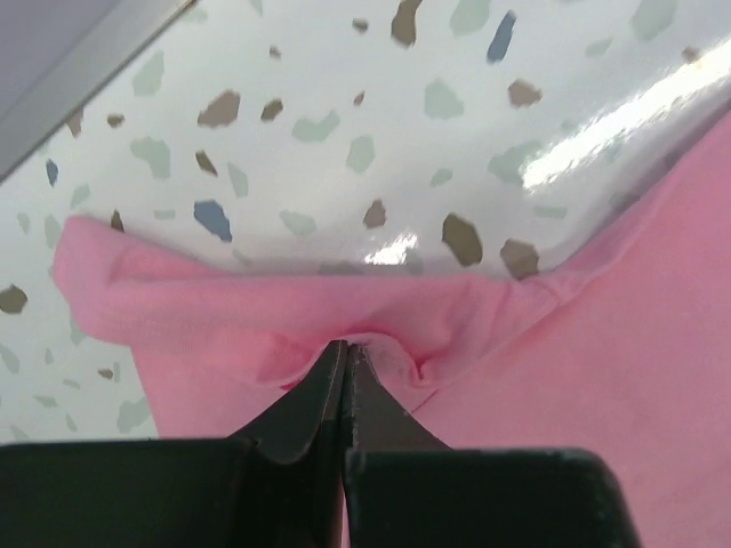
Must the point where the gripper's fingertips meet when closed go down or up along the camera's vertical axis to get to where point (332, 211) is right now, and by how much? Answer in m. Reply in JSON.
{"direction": "up", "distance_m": 0.050}

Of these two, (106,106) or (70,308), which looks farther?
(70,308)

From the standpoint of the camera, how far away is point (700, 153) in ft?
0.46

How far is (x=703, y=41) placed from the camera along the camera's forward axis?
138 millimetres

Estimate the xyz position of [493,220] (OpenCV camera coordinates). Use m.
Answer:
(0.044, -0.021, 0.162)

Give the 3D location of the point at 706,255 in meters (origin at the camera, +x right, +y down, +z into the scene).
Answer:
(0.111, -0.008, 0.147)

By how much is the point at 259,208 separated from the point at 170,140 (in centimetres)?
4.9

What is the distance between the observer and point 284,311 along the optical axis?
16.4 cm

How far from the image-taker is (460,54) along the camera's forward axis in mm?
154

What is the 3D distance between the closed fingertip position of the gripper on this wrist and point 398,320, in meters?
0.02

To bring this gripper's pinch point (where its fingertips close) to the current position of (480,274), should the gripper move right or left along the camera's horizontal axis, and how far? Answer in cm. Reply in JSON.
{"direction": "right", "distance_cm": 4.8}

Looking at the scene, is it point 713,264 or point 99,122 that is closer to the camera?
point 713,264

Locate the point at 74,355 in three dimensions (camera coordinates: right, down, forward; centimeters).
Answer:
(-14.7, 3.8, 21.7)

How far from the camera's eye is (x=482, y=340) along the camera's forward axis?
0.16 meters

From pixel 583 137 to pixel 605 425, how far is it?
0.345 feet

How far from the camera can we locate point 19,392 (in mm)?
230

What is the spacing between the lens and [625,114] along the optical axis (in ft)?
0.48

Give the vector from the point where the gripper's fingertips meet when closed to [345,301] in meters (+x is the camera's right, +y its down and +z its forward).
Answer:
(-0.002, -0.016, 0.010)

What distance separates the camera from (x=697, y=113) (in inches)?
5.57

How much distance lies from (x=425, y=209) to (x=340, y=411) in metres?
0.10

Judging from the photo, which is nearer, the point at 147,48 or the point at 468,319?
the point at 468,319

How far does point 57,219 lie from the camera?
20.6cm

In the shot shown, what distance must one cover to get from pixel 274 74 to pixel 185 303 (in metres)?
0.10

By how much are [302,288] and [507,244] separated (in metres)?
0.08

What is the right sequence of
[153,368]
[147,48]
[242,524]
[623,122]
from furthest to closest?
[153,368]
[147,48]
[623,122]
[242,524]

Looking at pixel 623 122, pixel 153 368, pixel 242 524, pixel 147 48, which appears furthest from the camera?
pixel 153 368

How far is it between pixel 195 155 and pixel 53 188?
0.254 feet
